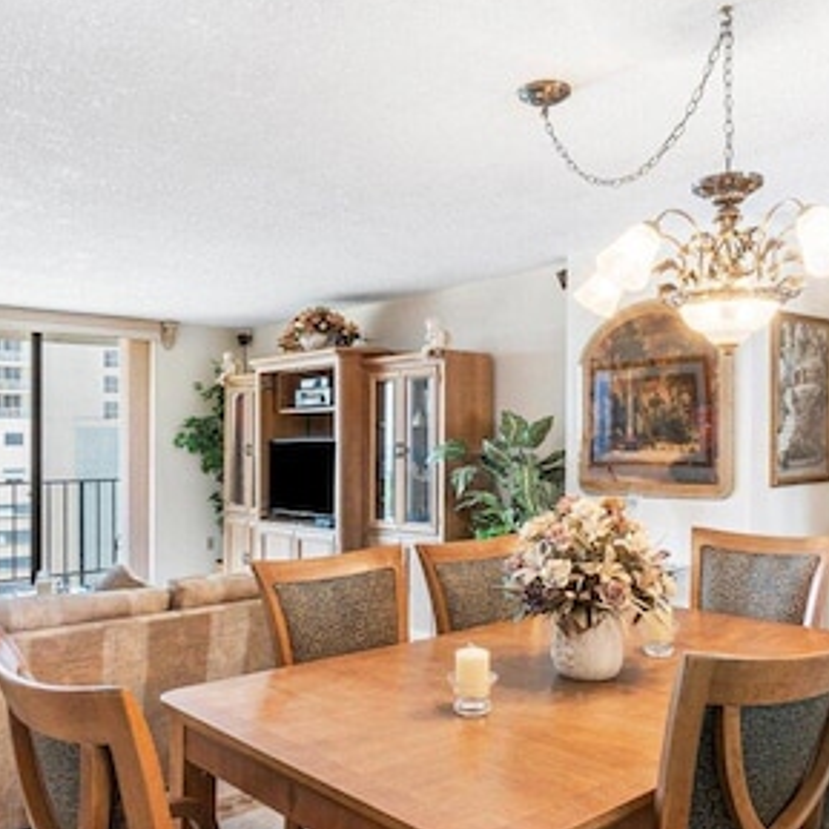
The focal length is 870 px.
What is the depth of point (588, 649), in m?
2.05
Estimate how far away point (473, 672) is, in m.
1.83
